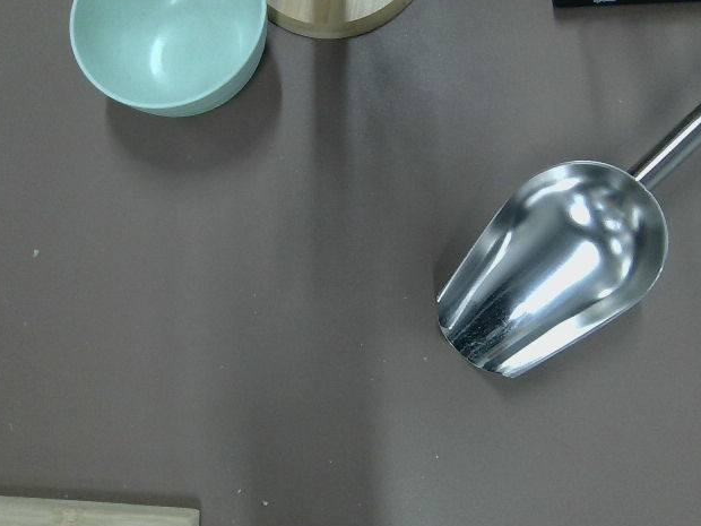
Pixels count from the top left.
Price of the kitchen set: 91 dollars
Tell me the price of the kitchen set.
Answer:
91 dollars
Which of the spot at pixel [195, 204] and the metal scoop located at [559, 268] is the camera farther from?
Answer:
The spot at pixel [195, 204]
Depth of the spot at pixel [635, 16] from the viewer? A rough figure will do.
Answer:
About 15 inches
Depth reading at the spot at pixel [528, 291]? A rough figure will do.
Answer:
About 13 inches
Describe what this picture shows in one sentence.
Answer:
A shiny metal scoop lies on a grey-brown surface, with a pale green bowl and part of a round wooden object near the top edge.
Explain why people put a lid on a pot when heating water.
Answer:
A lid traps heat and steam, so the water boils faster and uses less energy.
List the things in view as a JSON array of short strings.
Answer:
["metal scoop", "light green bowl", "round wooden object", "black object at the top edge", "pale flat strip at the bottom left", "grey-brown surface"]
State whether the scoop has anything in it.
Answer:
The scoop is empty.
